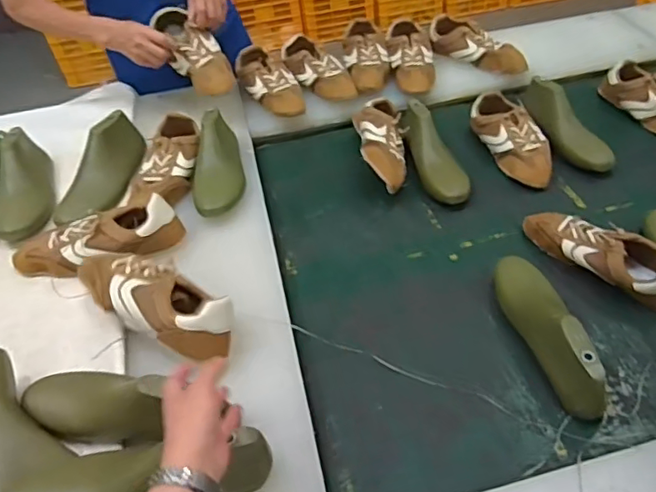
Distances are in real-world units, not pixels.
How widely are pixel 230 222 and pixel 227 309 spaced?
242 mm

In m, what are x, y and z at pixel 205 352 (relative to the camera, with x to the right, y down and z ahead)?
(-0.161, 0.141, 0.753)

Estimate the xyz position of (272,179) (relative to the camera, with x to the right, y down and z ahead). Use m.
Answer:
(-0.113, -0.136, 1.152)

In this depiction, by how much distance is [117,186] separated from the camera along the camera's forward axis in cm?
111.5

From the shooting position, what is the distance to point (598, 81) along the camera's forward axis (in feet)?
3.991

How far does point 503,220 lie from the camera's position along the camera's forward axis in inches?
38.59

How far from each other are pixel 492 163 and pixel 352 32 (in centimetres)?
51.6

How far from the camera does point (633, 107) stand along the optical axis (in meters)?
1.158

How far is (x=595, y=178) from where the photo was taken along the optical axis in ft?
3.430

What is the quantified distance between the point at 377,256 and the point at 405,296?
10.9cm

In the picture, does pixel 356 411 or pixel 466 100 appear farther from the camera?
pixel 466 100

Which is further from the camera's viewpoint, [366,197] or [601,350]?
[366,197]

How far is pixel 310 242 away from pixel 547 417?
49.4 centimetres

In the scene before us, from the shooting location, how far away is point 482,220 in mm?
985

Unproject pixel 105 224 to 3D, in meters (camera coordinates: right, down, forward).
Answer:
(-0.355, -0.034, 0.922)

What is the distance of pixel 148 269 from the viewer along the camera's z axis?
0.787 meters

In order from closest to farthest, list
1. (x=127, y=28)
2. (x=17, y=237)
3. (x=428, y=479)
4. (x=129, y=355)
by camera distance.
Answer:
(x=428, y=479), (x=129, y=355), (x=17, y=237), (x=127, y=28)

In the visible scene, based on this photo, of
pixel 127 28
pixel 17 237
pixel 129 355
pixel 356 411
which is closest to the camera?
pixel 356 411

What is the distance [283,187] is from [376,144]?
211 millimetres

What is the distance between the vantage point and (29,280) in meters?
0.945

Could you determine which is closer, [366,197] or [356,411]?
[356,411]

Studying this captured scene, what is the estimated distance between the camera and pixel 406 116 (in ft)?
3.699

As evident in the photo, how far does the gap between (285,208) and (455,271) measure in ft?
1.187
